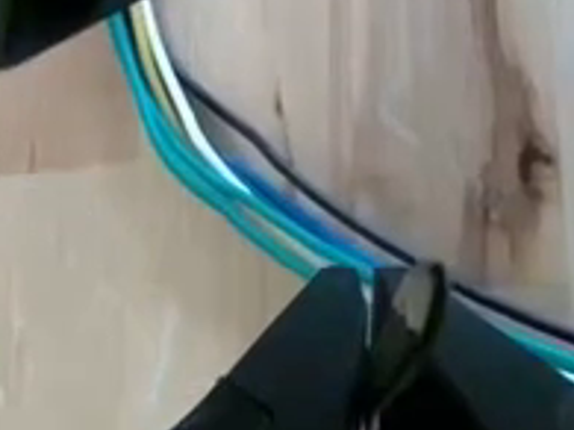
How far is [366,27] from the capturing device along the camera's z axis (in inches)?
7.54

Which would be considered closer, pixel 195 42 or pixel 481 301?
pixel 481 301

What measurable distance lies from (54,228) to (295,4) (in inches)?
2.84

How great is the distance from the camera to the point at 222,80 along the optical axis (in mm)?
203

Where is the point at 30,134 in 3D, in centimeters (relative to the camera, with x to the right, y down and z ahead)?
(-6.0, -1.9, 22.1)

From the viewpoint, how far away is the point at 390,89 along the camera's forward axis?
0.19 meters

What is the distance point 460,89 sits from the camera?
0.18 metres

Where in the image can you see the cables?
(569,357)

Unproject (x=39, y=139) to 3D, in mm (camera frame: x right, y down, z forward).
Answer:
(-57, -18, 219)

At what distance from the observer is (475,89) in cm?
17.9

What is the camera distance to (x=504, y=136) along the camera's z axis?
174 mm

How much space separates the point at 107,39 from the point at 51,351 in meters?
0.07

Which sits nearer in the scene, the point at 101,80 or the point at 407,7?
the point at 407,7

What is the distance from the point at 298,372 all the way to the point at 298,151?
0.383ft

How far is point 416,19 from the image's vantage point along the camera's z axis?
18.7 centimetres

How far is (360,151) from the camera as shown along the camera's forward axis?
18.5 cm

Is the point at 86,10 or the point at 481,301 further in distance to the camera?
the point at 481,301

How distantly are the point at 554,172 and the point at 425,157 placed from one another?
0.02m
